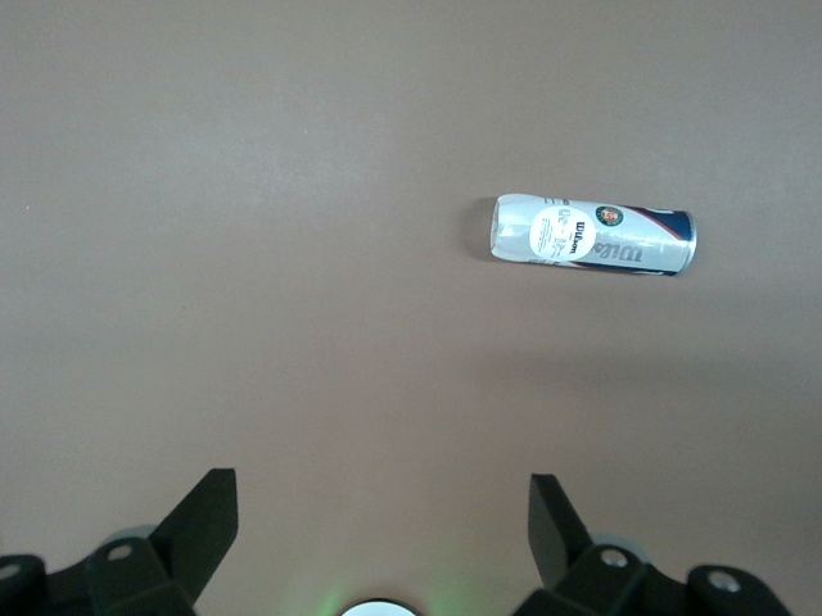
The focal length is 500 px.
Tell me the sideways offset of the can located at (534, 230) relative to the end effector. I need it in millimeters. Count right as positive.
+138

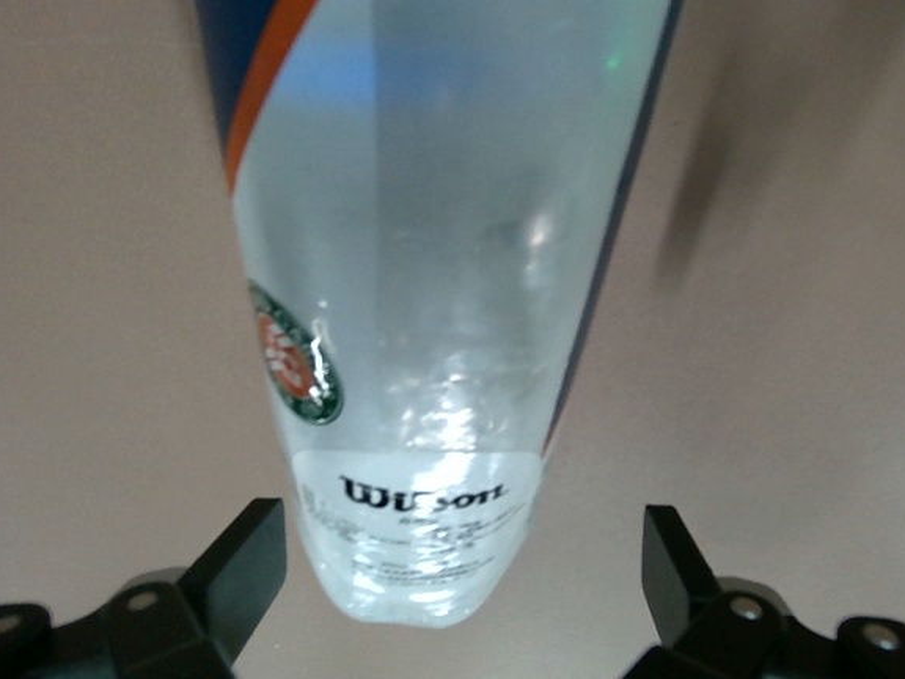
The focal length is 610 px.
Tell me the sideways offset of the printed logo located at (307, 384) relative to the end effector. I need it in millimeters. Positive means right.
-25

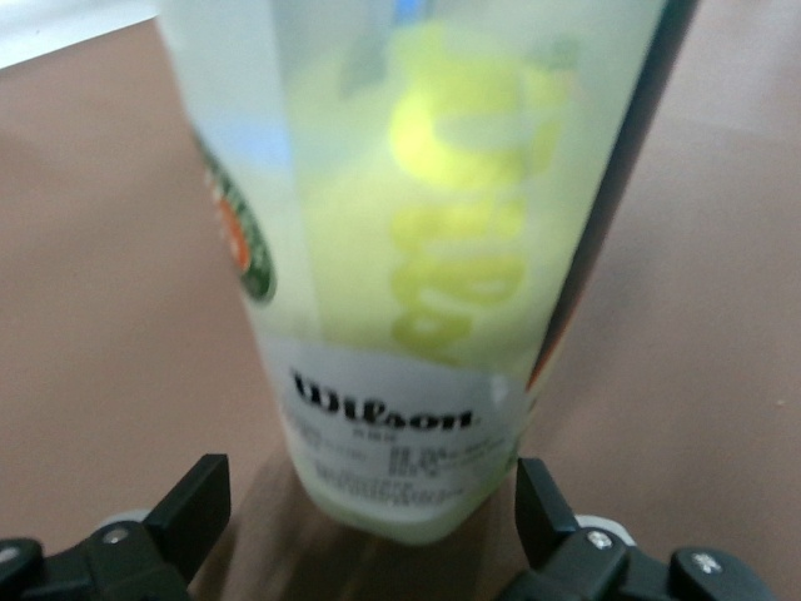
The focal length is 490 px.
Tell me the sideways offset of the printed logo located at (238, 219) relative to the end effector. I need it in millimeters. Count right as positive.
-18

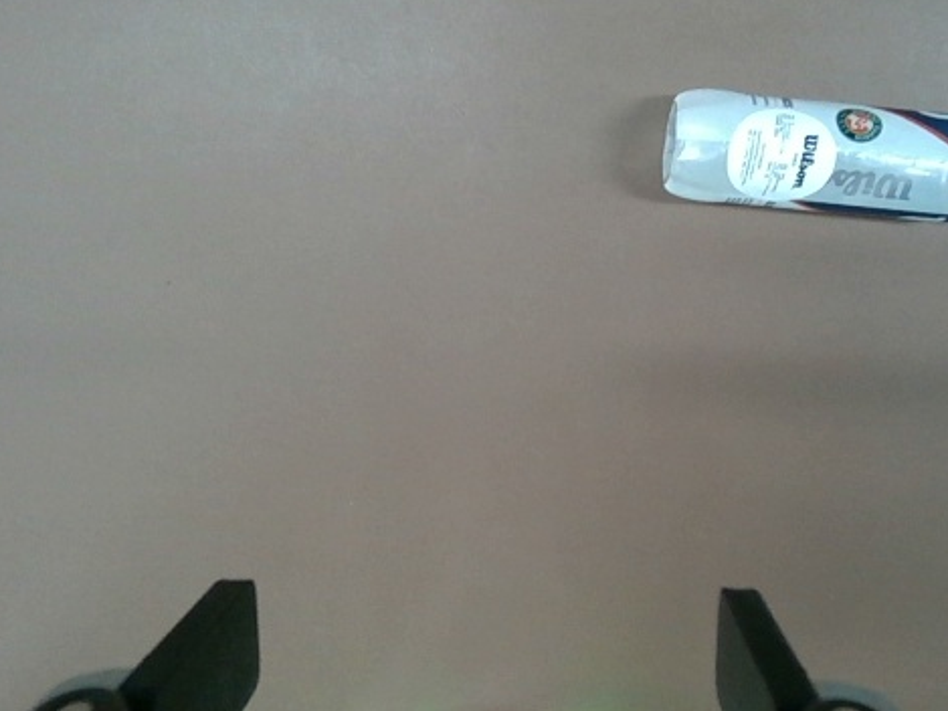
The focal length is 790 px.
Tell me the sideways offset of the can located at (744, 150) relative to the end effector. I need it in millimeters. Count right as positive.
+144

